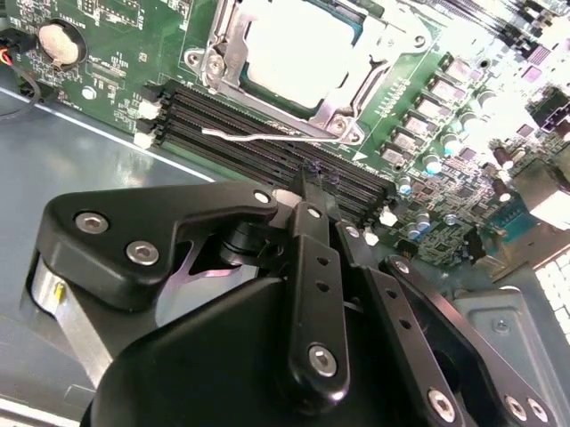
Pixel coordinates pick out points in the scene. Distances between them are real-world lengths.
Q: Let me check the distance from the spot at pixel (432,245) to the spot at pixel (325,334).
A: My estimate is 7.7 in.
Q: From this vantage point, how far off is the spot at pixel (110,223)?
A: It's 2.9 in away.
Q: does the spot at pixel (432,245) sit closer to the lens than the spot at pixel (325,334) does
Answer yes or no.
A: No
